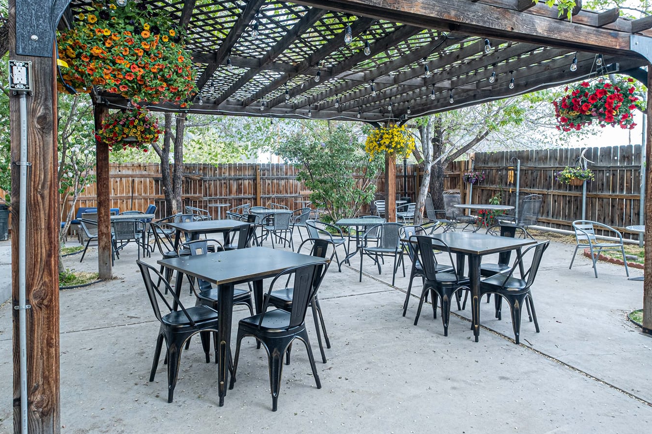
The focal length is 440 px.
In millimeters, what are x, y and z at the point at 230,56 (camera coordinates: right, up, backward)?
(-981, 1676, -4445)

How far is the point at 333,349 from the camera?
3270mm

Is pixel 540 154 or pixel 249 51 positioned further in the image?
pixel 540 154

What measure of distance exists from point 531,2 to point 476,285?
2059 millimetres

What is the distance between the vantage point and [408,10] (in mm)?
2463

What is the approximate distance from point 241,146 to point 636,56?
418 inches

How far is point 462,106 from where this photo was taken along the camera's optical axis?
609 cm

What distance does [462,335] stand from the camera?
356cm

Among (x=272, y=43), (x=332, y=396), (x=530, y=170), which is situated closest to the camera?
(x=332, y=396)

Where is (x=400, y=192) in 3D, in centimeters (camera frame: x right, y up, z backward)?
(215, 74, -1246)

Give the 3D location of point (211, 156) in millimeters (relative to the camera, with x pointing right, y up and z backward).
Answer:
(-3137, 1716, -12095)

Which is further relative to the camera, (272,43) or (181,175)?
(181,175)

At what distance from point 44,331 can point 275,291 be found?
1771 millimetres

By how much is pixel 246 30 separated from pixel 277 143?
10.5 metres

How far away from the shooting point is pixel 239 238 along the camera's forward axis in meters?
4.60

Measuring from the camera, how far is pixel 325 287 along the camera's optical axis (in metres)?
5.06

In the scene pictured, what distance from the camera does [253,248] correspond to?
3626 millimetres

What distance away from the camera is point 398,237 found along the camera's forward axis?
5.31 meters

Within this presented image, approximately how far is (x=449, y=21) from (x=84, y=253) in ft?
20.4

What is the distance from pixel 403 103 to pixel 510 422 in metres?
5.32

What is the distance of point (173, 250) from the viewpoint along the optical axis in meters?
5.81

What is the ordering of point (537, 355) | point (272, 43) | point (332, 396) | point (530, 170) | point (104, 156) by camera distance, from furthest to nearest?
point (530, 170) → point (104, 156) → point (272, 43) → point (537, 355) → point (332, 396)

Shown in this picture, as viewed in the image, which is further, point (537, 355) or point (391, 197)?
point (391, 197)
